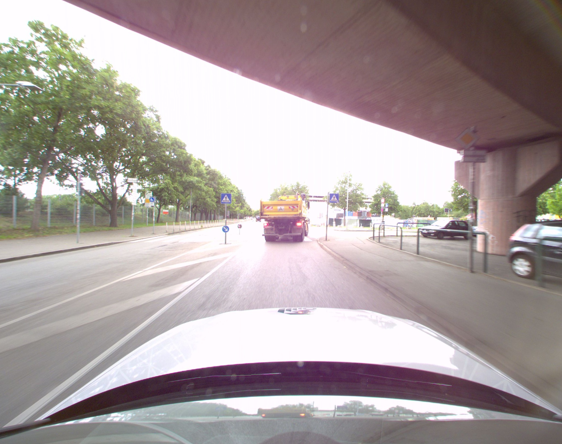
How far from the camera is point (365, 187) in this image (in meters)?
46.0

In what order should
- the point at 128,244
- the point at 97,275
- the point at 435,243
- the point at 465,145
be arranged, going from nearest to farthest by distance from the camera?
the point at 465,145 → the point at 97,275 → the point at 435,243 → the point at 128,244

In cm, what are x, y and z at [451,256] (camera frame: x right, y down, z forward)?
(634, 126, 845)

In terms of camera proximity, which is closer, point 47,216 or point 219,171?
point 47,216

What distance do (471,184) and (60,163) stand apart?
88.5 feet

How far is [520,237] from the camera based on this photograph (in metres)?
5.58

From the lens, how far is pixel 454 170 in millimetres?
11551

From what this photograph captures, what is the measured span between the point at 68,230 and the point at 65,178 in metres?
5.08

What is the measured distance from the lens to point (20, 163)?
16.7m

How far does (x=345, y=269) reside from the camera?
6692 millimetres

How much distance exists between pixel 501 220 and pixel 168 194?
3756cm

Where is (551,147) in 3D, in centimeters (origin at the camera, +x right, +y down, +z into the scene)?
(1021, -277, 830)

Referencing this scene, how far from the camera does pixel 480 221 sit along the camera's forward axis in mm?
10558

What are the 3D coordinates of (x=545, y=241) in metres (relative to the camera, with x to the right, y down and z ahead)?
(5.79, 0.41, 4.86)

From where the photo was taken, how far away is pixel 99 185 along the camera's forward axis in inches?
994

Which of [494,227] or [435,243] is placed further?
[435,243]

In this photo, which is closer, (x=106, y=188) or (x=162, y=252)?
(x=162, y=252)

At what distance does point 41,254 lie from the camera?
10.2 meters

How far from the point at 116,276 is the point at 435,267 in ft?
27.7

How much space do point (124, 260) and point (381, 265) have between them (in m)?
8.54

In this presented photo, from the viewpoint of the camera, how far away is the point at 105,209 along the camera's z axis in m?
24.4

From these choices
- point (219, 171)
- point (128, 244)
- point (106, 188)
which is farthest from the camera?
point (219, 171)

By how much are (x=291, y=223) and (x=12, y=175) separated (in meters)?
17.8
